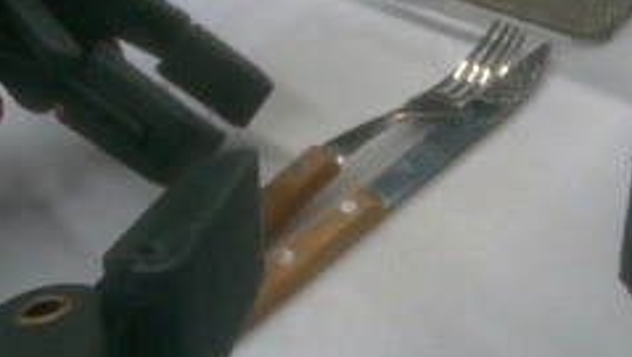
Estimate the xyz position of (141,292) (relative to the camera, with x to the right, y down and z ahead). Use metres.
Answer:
(-0.019, 0.013, 0.068)

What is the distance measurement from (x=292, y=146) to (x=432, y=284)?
0.09 meters

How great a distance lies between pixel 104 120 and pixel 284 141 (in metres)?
0.09

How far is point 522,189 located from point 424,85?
72 mm

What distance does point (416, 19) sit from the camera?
28.3 centimetres

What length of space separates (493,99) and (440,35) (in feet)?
0.20

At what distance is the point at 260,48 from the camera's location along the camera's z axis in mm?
300

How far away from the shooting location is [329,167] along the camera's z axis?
0.20 m

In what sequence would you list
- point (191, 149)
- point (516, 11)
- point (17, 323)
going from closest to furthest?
point (17, 323)
point (191, 149)
point (516, 11)

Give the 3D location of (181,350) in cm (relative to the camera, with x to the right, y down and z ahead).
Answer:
(-1.5, 2.0, 7.0)

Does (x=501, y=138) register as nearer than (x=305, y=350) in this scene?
No

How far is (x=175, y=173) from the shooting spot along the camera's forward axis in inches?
6.68

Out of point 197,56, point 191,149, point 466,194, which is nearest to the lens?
point 191,149

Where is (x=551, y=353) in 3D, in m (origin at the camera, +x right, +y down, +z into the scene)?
(0.065, 0.048, 0.155)

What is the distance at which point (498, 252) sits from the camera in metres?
0.18

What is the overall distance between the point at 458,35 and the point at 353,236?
12.4 centimetres

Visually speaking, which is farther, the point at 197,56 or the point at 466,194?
the point at 197,56

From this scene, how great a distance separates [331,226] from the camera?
0.19 m

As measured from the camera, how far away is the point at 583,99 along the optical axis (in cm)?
21.6

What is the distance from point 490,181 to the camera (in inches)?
7.92

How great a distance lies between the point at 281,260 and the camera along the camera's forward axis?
188 mm

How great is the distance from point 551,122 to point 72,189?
20.0cm

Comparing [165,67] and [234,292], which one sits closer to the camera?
[234,292]
